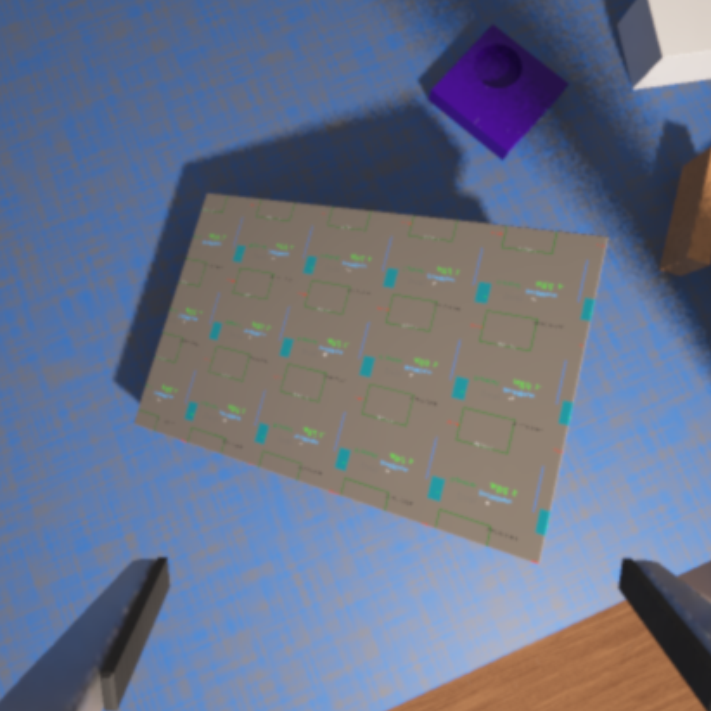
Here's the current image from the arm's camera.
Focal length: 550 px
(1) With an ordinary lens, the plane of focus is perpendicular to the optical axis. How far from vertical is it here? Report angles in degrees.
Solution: 84 deg
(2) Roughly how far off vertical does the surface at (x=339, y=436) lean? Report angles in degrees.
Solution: 68 deg
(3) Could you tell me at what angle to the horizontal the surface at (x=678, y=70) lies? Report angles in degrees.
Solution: 90 deg
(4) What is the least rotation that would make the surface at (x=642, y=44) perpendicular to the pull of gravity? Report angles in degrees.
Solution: 90 deg
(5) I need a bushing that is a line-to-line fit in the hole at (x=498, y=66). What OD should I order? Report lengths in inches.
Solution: 1.4 inches
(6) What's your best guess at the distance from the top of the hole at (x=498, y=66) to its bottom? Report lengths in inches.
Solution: 0.4 inches
